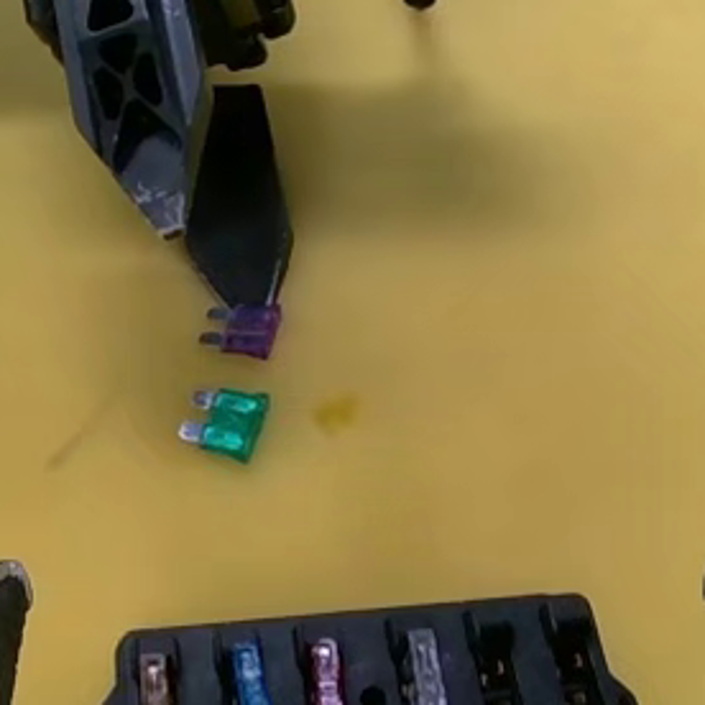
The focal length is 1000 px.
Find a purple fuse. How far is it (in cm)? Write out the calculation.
Location: (246, 333)
Endpoints: (214, 321), (274, 333)
Apparent size = sqrt((274 - 214)^2 + (333 - 321)^2) = 61 px
True size ≈ 1.6 cm
Distance = focal length * true size / apparent size = 1000 * 1.6 / 61 = 26.2 cm
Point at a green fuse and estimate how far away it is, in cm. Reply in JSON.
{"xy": [236, 415], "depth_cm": 23.5}
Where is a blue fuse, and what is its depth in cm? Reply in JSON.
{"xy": [246, 652], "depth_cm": 17.9}
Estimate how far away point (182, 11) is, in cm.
21.1
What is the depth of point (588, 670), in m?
0.186
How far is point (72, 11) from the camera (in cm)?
21.6
